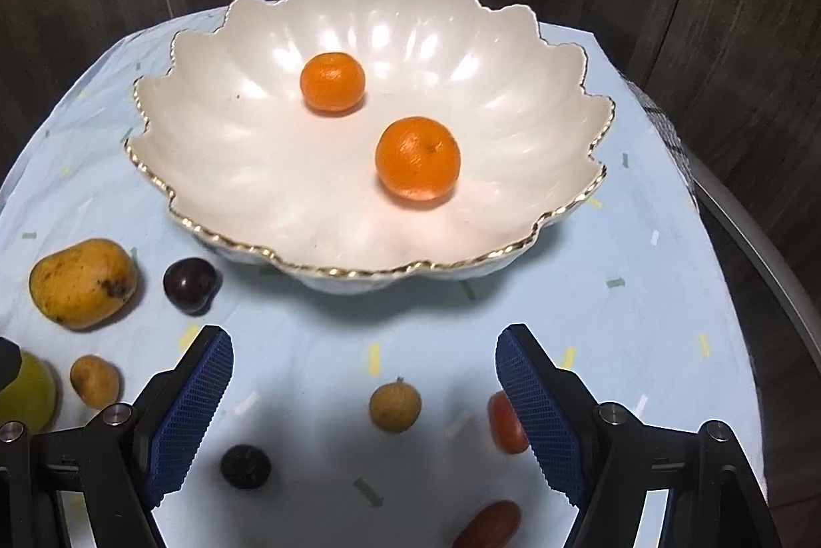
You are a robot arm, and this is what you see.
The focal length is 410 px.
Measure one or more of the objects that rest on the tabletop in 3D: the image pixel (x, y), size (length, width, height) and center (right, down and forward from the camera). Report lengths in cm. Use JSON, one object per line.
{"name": "small brown longan", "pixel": [394, 407], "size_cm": [2.0, 1.9, 1.8], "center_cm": [-0.6, 5.8, 16.9]}
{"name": "yellow mango", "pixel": [78, 287], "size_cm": [7.1, 3.9, 3.6], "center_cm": [-17.1, 1.8, 17.0]}
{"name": "dark blueberry", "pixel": [191, 284], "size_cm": [2.8, 2.2, 2.1], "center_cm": [-11.0, 1.1, 18.7]}

